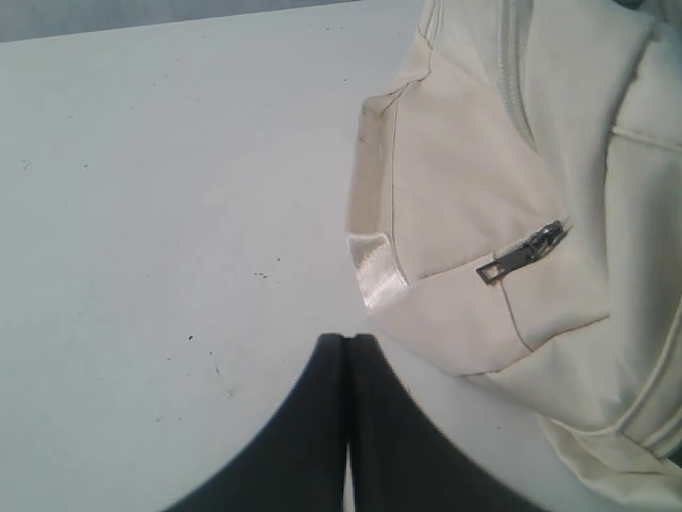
Query: Checking: how far is the surface at (452,267) from the surface at (412,84), in m? Digits only.
Result: 0.187
Query: Looking at this photo, what's the depth of the surface at (488,298), in m? Digits only.
Result: 0.229
Query: If you measured from the camera, how much farther would the surface at (412,84) be than the surface at (452,267), in m? Digits only.
Result: 0.138
Query: Given the surface at (600,27) and the surface at (106,45), return the one closer to the camera.
Result: surface at (600,27)
